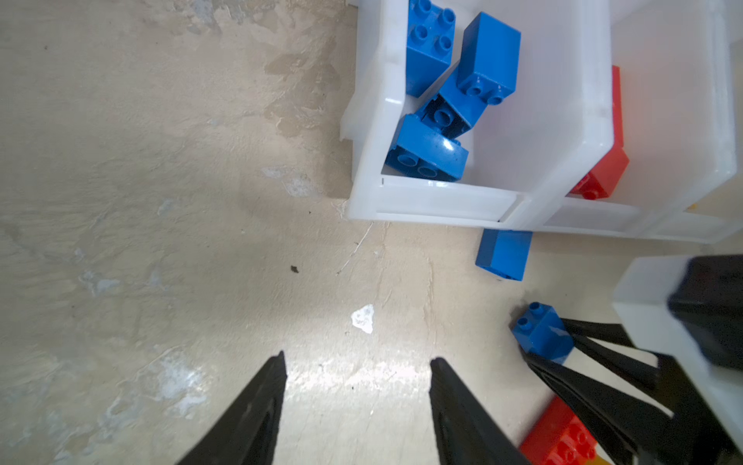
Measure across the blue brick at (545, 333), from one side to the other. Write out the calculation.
True size ~ 3.5 cm
Edge pixels: (533, 353), (557, 314)
Apparent size = sqrt((557 - 533)**2 + (353 - 314)**2) = 46 px
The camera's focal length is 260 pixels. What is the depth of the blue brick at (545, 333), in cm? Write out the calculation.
Distance from the camera = focal length * true size / apparent size = 260 * 3.5 / 46 = 19.8 cm
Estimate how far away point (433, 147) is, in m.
0.158
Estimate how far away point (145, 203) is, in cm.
14.3
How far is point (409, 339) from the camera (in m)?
0.182
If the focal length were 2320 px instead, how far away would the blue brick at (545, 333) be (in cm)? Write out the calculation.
Distance from the camera = focal length * true size / apparent size = 2320 * 3.5 / 46 = 176.5 cm
